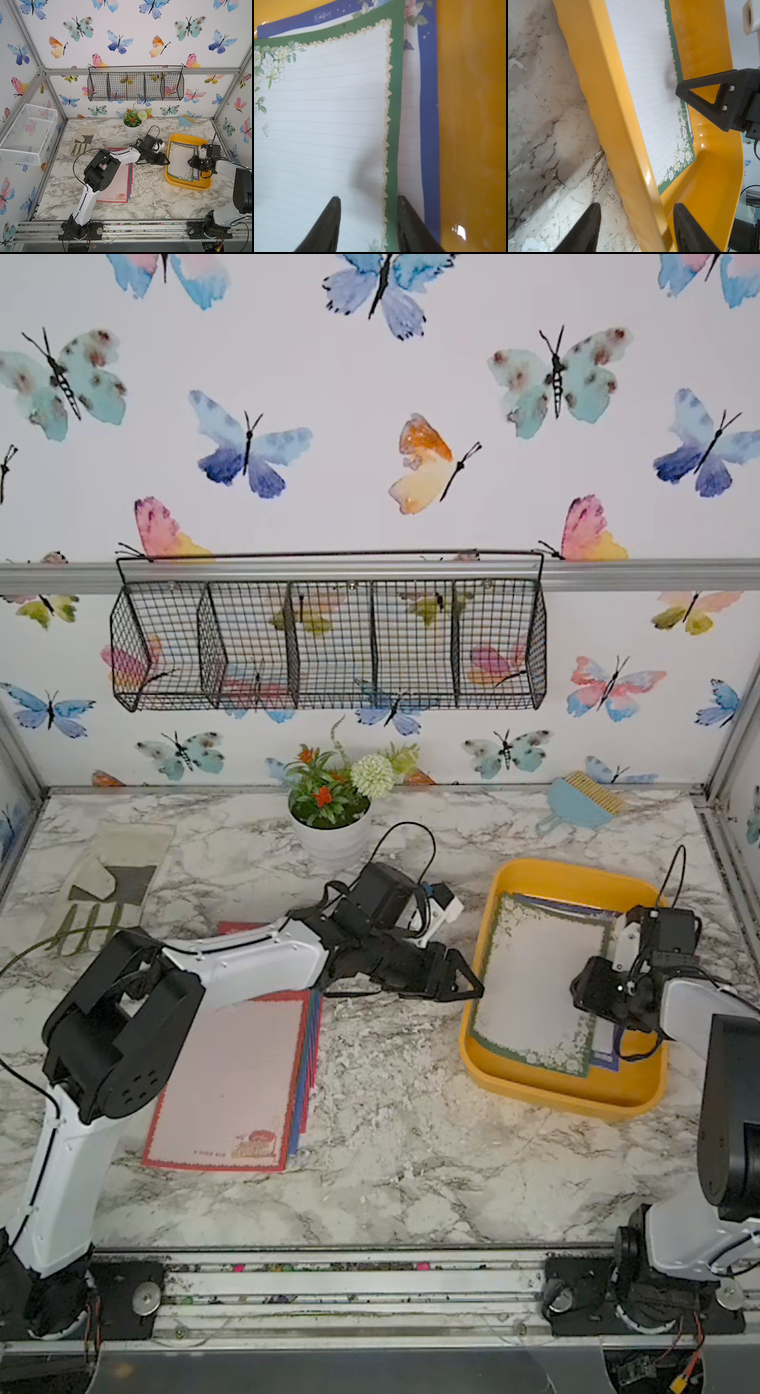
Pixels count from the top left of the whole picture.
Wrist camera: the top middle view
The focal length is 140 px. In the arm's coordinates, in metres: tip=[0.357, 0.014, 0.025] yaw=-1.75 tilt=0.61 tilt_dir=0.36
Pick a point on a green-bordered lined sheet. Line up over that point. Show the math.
Green-bordered lined sheet: pixel (314, 120)
Spot straight below the gripper: (368, 200)
Offset right in the picture ≈ -0.049 m
Offset up in the picture ≈ 0.056 m
Picture right, in the arm's axes = (cos(yaw), sin(yaw)) = (cos(-1.75), sin(-1.75)) = (-0.178, -0.984)
Picture up, in the arm's axes = (-sin(yaw), cos(yaw)) = (0.984, -0.178)
Move = offset right * picture right + offset up * picture up = -0.049 * (-0.178, -0.984) + 0.056 * (0.984, -0.178) = (0.064, 0.038) m
New position = tip + move = (0.357, 0.014) + (0.064, 0.038) = (0.421, 0.052) m
Length of the move = sqrt(0.064^2 + 0.038^2) = 0.074 m
Lined up before the move (within 0.02 m)? 0.074 >= 0.02, so no
